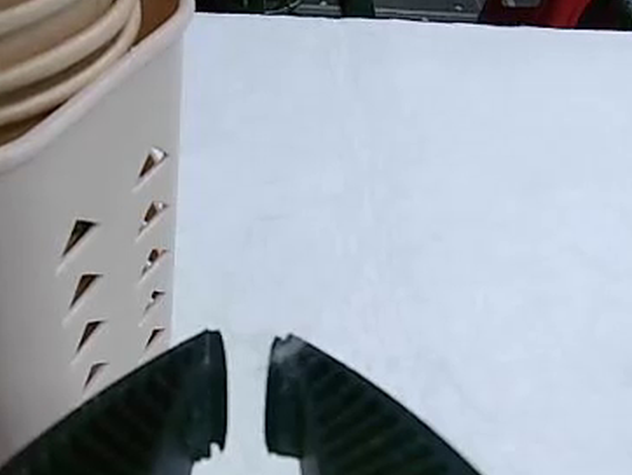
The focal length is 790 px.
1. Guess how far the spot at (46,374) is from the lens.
about 17.4cm
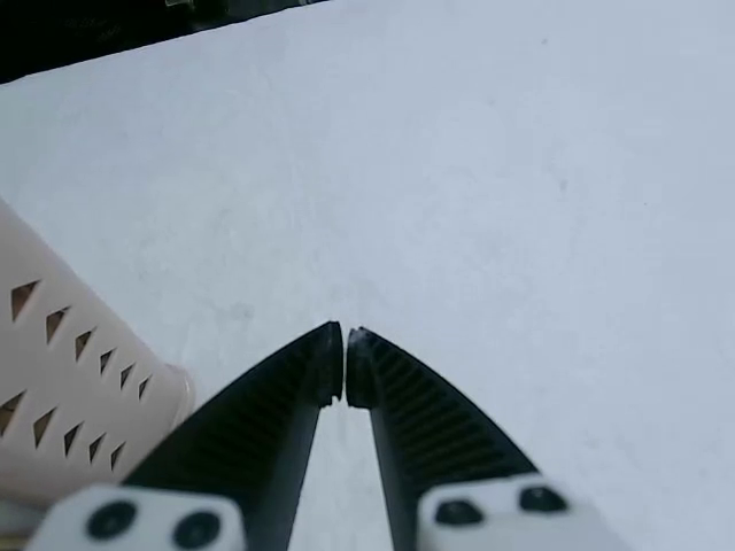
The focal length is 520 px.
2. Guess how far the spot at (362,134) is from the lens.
about 33.5cm
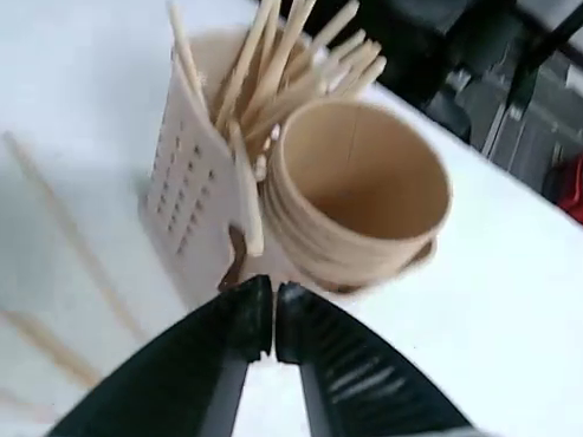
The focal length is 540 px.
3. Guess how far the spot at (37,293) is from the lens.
about 33.1cm
